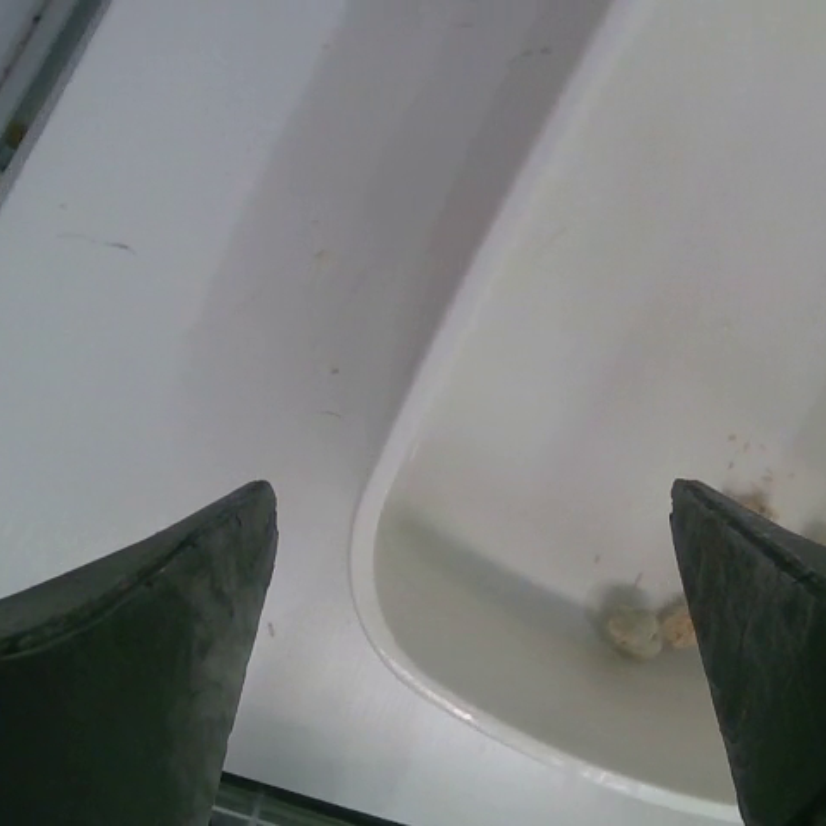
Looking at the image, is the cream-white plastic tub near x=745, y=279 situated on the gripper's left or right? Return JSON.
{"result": "right"}

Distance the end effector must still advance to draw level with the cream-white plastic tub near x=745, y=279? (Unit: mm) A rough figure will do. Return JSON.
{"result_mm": 227}

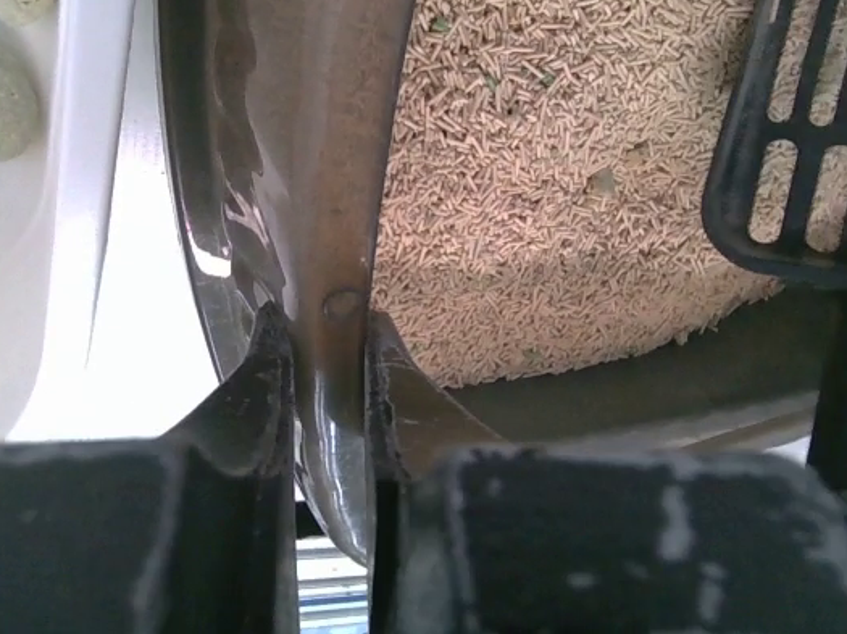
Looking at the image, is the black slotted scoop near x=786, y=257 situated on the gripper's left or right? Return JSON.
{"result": "right"}

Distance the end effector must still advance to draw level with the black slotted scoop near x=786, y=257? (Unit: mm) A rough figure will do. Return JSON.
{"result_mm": 29}

